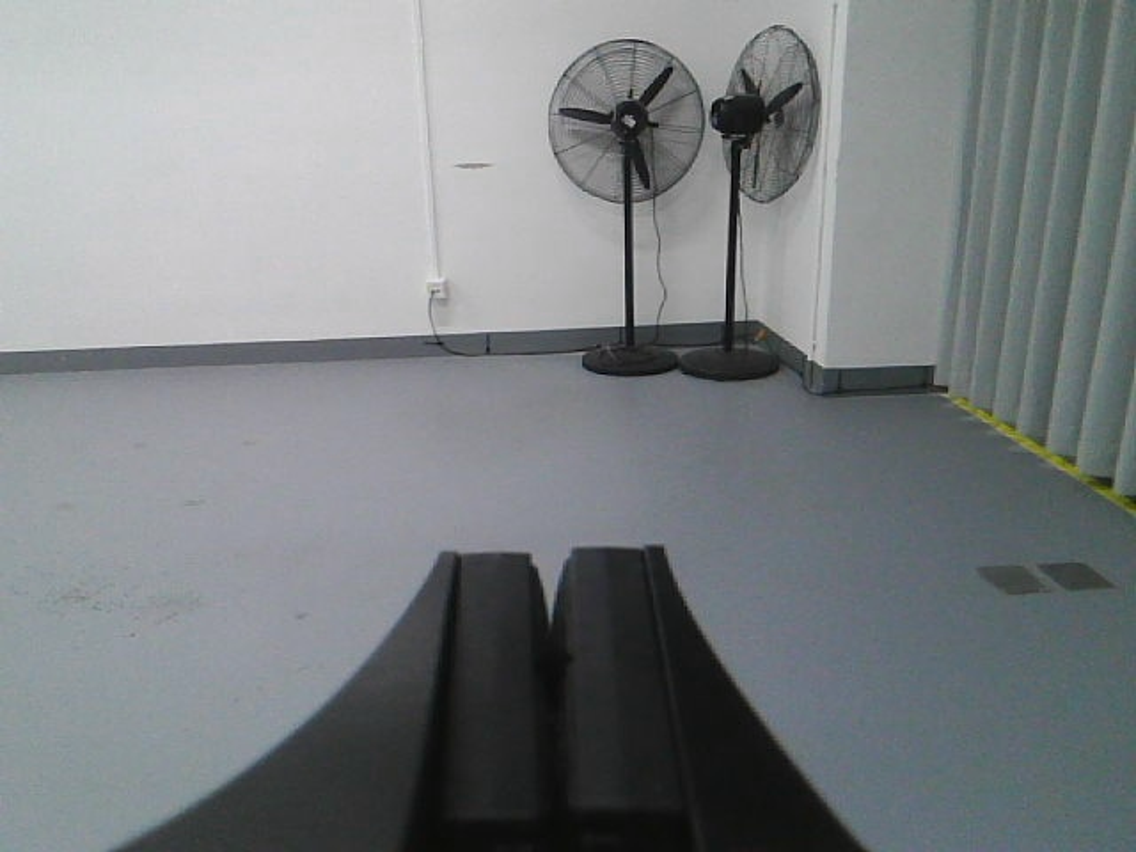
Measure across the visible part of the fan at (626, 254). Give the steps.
Physical size ≈ 134.8 cm
Endpoints: (626, 39), (626, 375)
Size in pixels = 375 - 39 = 336 px
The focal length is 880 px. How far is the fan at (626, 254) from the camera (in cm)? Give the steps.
Depth = focal length × physical size / size in pixels = 880 × 134.8 / 336 = 353.0 cm
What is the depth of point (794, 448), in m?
2.741
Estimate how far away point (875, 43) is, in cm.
286.9
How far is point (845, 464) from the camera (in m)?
2.601
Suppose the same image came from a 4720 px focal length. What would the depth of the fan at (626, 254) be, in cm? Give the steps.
Depth = focal length × physical size / size in pixels = 4720 × 134.8 / 336 = 1893.6 cm
